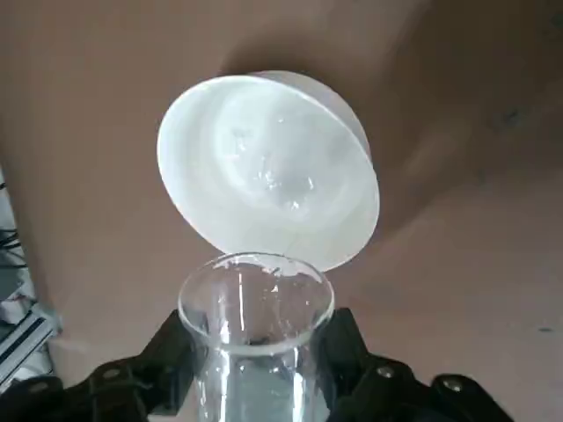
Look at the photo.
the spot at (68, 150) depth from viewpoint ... 273 millimeters
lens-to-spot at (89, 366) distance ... 673 millimeters
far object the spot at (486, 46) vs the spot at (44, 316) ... The spot at (44, 316)
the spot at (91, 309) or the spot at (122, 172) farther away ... The spot at (91, 309)
